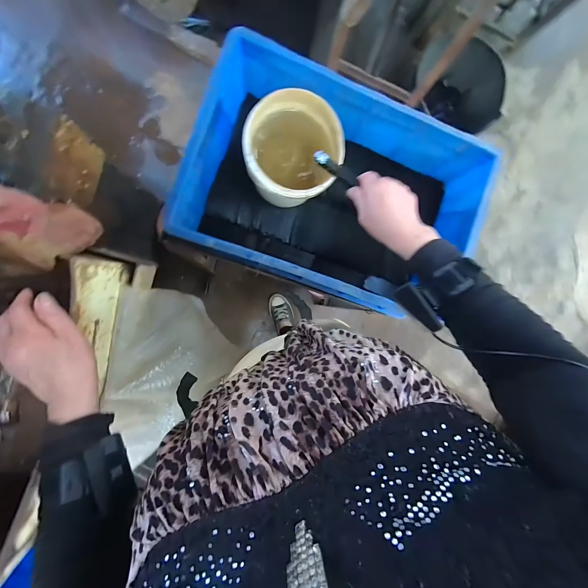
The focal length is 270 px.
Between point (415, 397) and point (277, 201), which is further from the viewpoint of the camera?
point (277, 201)

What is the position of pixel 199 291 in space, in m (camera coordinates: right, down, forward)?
(-0.388, -0.009, 1.093)

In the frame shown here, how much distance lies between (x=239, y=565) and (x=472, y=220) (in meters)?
0.573

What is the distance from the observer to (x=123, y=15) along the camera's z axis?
1.181 meters

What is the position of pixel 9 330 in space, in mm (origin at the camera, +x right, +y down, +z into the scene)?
(-312, 40, 293)

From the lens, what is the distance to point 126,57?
112.0 centimetres

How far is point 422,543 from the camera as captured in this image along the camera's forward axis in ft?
0.406

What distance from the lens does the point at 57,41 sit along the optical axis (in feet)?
3.555

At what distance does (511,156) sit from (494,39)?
52.1 cm

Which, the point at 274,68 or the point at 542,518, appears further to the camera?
the point at 274,68

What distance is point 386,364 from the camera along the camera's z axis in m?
0.202

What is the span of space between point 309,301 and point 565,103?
1.616 m

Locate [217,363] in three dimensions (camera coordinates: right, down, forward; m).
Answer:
(-0.177, 0.160, 0.622)

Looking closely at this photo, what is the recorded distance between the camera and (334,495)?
0.158 metres

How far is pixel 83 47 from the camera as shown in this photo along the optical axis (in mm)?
1047

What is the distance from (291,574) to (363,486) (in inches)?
2.17

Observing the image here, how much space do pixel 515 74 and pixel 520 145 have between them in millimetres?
311

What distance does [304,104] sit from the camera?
413 mm

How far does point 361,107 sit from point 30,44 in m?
1.526

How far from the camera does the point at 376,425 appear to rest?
0.563 feet

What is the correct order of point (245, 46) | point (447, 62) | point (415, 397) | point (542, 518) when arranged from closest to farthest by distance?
point (542, 518)
point (415, 397)
point (245, 46)
point (447, 62)

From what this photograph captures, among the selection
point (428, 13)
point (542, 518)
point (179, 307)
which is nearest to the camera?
point (542, 518)

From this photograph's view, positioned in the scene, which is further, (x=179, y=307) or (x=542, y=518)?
(x=179, y=307)
